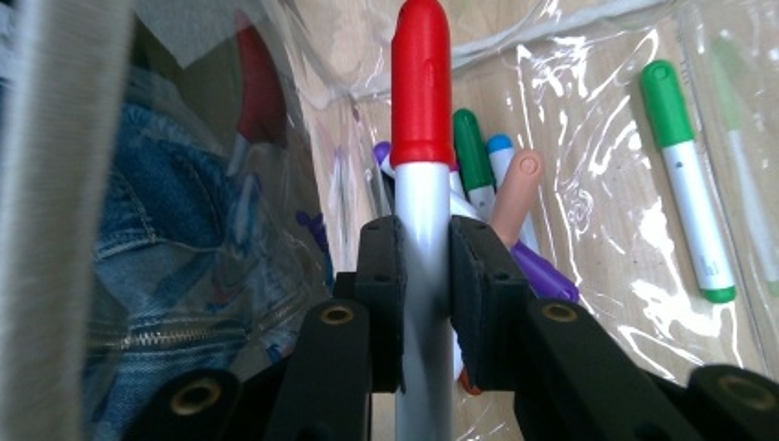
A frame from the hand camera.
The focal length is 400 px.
> Which of these is closer to the viewer: the red-capped marker at pixel [421, 90] or the green-capped marker at pixel [686, 173]?
The red-capped marker, by the look of it.
> Based on this photo, what's the distance between the red-capped marker at pixel [421, 90] and the green-capped marker at pixel [686, 173]?
Close to 6.8 in.
> The length of the green-capped marker at pixel [686, 173] is what?
Probably 5.2 in.
